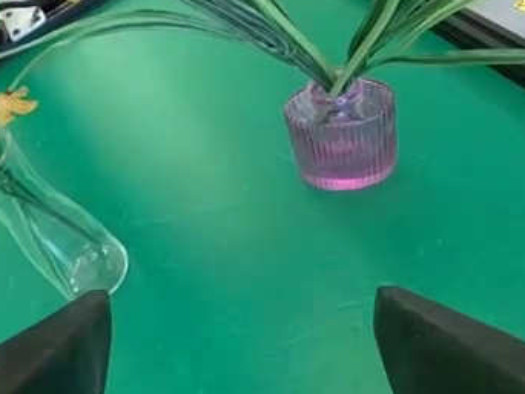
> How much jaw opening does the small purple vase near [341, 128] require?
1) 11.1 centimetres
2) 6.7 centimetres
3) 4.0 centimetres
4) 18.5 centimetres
2
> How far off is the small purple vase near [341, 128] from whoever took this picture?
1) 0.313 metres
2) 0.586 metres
1
